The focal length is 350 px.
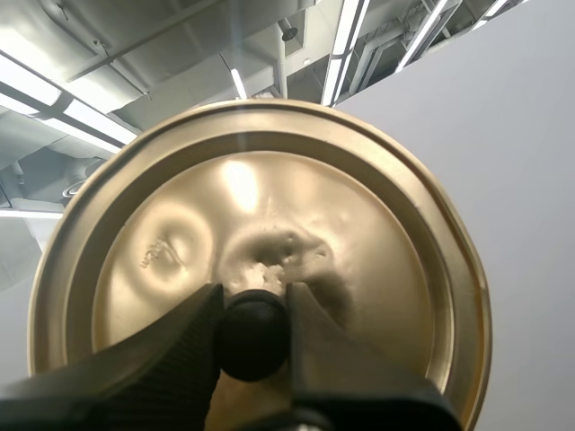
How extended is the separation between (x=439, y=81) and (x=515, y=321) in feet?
0.916

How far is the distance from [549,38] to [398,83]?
0.188 m

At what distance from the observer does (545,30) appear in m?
0.407

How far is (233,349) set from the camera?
115 millimetres

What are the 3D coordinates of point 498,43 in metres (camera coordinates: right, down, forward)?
(0.242, -0.196, 0.408)

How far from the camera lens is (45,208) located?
2.308 m

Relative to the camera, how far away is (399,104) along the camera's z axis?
396 mm

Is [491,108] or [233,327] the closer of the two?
[233,327]

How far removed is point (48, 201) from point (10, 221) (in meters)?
0.240

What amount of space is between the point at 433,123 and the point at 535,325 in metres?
0.245

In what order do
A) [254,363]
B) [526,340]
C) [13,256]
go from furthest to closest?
[13,256] → [526,340] → [254,363]

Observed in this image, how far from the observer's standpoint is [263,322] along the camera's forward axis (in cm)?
11.7

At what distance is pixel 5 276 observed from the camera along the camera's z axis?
2106mm

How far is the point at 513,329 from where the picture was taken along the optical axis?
372 mm

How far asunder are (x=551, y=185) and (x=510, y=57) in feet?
0.509

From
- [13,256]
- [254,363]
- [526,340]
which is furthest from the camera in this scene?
[13,256]

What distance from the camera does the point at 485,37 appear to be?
41.0 cm

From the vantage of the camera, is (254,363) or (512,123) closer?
(254,363)

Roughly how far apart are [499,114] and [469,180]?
0.085 m

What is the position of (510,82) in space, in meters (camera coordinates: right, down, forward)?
(0.252, -0.148, 0.400)

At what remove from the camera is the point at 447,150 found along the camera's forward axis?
1.295 ft

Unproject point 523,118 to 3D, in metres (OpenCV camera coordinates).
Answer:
(0.263, -0.104, 0.396)
